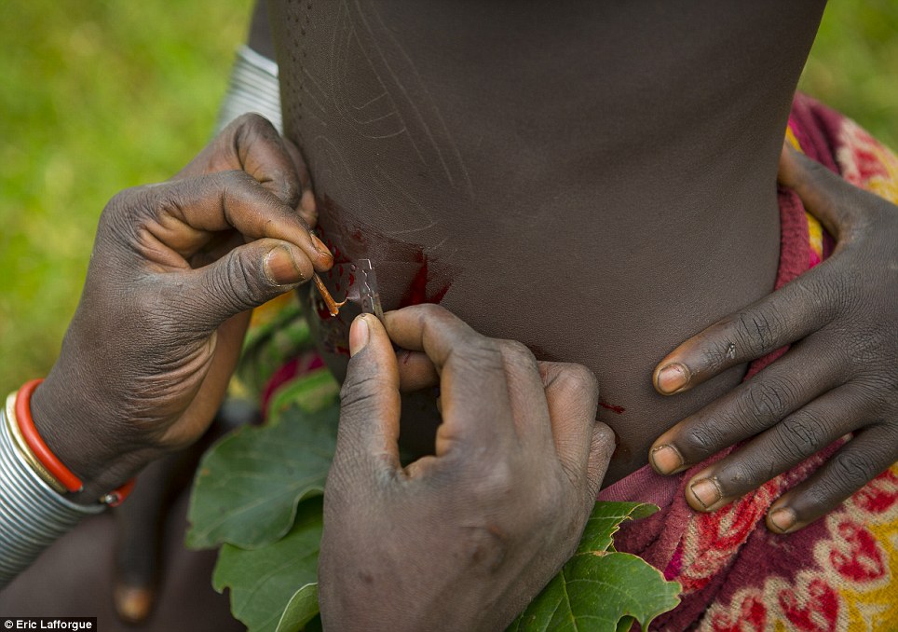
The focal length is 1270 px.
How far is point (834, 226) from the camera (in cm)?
51.2
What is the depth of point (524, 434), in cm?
42.7
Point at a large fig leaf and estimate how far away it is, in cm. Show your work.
Pixel: (262, 477)
Opposite edges: (189, 546), (336, 406)
Size in pixels = √((336 − 189)² + (546 − 406)²) = 203 px
Real size ≈ 9.1 cm
Depth = focal length × real size / size in pixels = 1270 × 9.1 / 203 = 56.9 cm
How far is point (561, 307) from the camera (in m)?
0.46
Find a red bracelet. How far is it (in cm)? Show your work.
Pixel: (51, 457)
Opposite edges: (16, 396), (112, 506)
Size in pixels = √((112 − 16)² + (506 − 396)²) = 146 px
Real size ≈ 6.0 cm
Depth = focal length × real size / size in pixels = 1270 × 6.0 / 146 = 52.2 cm
